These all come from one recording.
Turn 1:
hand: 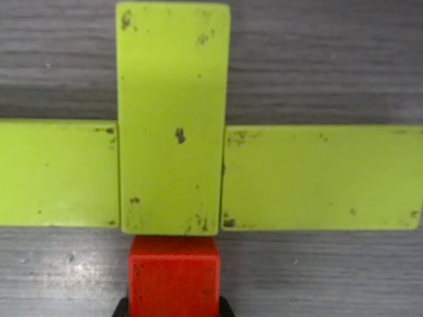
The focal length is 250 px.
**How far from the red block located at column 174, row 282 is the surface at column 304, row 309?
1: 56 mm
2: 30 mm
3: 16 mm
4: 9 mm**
1

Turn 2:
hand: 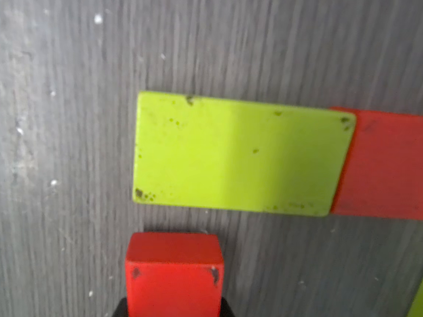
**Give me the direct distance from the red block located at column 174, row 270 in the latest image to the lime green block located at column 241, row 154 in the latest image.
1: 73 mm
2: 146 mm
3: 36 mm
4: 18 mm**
3

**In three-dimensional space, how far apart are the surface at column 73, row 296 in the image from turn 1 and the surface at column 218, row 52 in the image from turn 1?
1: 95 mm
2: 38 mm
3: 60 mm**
1

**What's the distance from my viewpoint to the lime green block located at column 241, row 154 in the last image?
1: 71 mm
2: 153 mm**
1

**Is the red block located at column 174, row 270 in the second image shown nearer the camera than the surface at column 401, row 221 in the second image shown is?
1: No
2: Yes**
2

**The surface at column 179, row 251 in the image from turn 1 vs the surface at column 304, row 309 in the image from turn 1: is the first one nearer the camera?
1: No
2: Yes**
2

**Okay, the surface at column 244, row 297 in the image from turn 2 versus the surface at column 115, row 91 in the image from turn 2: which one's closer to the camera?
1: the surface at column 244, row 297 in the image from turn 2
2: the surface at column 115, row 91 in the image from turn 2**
2

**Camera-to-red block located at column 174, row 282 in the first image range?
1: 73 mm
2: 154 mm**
1

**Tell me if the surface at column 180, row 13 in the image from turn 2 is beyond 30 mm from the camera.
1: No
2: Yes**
2

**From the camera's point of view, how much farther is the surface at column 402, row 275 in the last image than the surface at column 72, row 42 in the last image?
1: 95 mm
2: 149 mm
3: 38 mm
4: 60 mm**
3

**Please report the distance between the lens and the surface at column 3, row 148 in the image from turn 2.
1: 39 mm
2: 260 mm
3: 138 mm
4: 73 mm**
4

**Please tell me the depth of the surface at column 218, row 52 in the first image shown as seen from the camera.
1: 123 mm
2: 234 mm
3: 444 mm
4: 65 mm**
4

